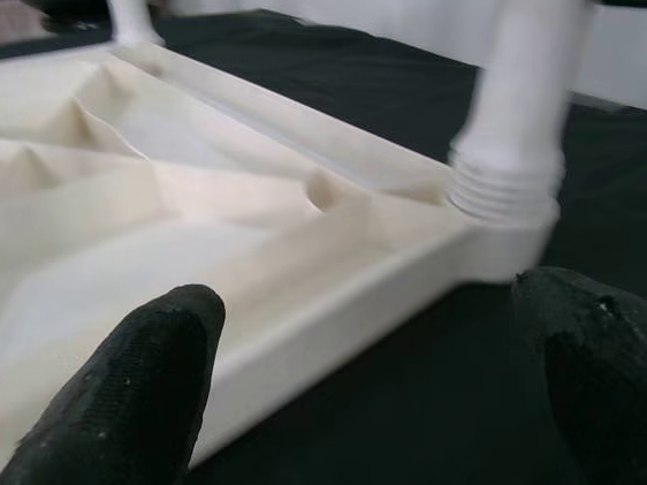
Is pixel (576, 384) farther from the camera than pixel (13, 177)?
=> no
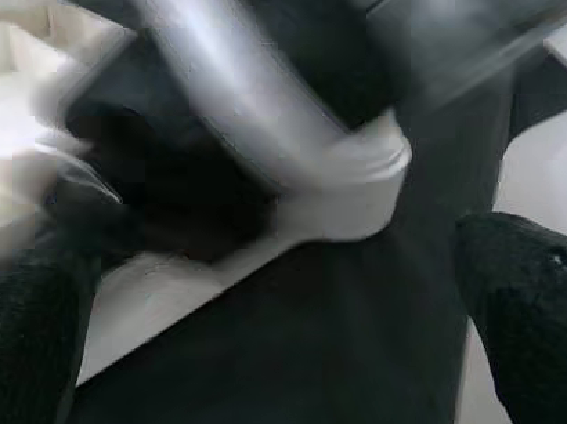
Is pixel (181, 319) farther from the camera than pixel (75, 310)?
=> yes
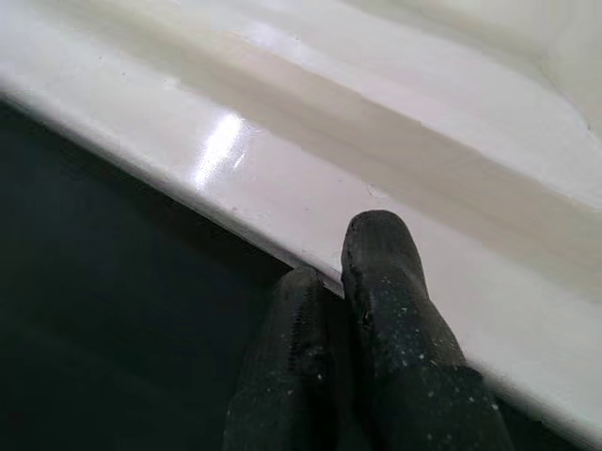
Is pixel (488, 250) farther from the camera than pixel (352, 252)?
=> yes
